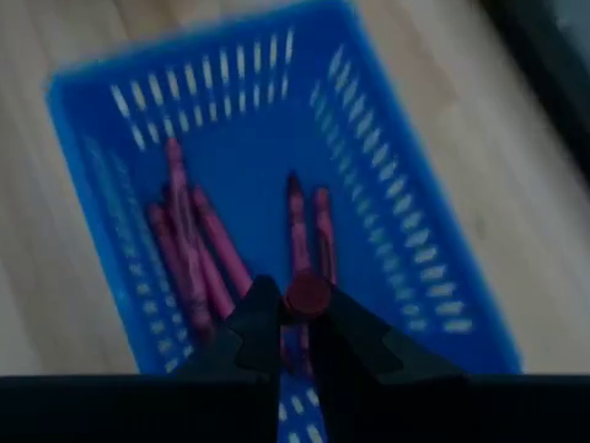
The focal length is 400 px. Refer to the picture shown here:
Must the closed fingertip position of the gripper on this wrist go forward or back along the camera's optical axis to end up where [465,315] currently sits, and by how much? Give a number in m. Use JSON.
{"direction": "forward", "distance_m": 0.037}

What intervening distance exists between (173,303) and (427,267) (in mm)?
102

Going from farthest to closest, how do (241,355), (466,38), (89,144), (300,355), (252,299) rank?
1. (466,38)
2. (300,355)
3. (89,144)
4. (252,299)
5. (241,355)

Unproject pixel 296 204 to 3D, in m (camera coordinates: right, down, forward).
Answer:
(0.000, -0.007, 0.184)

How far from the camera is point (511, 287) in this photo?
8.10 inches

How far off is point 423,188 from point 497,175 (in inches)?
3.65

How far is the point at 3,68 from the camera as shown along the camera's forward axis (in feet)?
0.593

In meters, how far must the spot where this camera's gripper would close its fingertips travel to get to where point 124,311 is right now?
0.054

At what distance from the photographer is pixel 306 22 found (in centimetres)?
15.1

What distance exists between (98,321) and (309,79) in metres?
0.142

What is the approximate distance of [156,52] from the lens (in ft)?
0.440

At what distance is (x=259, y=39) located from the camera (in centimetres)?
15.0

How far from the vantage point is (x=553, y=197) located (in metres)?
0.219

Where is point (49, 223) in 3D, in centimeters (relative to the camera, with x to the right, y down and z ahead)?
(-11.1, 0.1, 17.2)

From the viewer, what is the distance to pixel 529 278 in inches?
8.19

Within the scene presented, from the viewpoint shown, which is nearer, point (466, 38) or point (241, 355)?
point (241, 355)

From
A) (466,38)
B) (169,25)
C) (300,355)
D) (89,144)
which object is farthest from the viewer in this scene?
(466,38)

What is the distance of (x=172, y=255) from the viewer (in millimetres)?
171

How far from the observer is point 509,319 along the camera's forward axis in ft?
0.664

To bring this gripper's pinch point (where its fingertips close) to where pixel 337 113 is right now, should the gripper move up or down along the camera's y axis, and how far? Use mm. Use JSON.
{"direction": "up", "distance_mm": 66}

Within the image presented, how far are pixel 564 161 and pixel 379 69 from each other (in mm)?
137

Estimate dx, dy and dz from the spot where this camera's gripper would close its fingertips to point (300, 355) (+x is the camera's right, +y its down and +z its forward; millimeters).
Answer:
(2, 38, 65)

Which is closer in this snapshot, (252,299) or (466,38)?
(252,299)

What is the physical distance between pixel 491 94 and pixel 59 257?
0.232 meters

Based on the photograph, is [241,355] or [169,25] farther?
[169,25]

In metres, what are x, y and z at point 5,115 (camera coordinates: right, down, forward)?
(-0.137, -0.050, 0.177)
